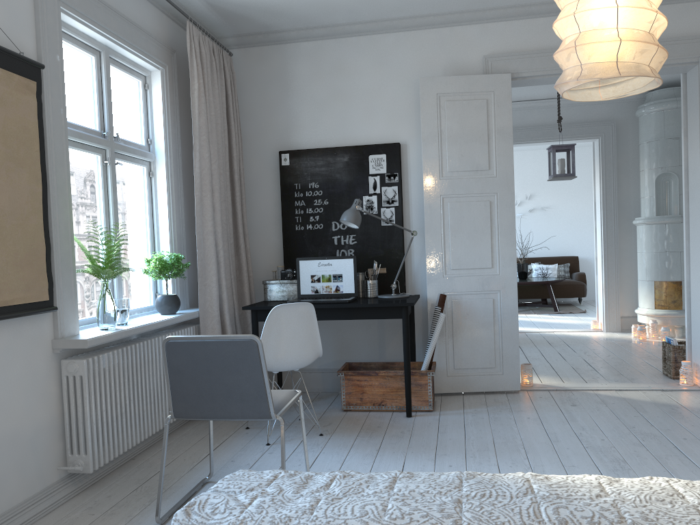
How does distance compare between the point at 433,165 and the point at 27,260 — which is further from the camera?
the point at 433,165

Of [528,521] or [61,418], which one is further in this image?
[61,418]

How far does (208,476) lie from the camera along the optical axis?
2.99 meters

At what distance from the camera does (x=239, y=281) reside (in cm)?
458

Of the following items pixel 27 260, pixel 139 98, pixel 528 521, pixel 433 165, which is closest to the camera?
pixel 528 521

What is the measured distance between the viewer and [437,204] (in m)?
4.45

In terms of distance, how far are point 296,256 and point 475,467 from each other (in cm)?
230

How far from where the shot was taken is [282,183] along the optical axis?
475 centimetres

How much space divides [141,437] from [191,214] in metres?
1.70

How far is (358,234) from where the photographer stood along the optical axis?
184 inches

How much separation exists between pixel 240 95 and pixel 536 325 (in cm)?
516

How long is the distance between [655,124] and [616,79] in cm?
529

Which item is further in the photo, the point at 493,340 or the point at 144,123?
the point at 493,340

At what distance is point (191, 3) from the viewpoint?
409cm

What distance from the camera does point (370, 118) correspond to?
4.67 m

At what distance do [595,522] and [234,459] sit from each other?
2524 millimetres

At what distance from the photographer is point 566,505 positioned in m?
1.16

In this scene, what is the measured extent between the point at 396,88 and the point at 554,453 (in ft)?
9.36

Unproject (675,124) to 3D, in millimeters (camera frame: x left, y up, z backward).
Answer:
(-3517, 1611, -6557)

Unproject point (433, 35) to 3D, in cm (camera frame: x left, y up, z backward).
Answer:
(-62, 179, -456)

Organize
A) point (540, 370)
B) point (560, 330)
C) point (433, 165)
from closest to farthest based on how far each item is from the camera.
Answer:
point (433, 165)
point (540, 370)
point (560, 330)

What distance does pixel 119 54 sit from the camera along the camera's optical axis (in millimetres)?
3643

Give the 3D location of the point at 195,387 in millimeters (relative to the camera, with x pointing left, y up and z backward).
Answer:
(633, -469, -2489)
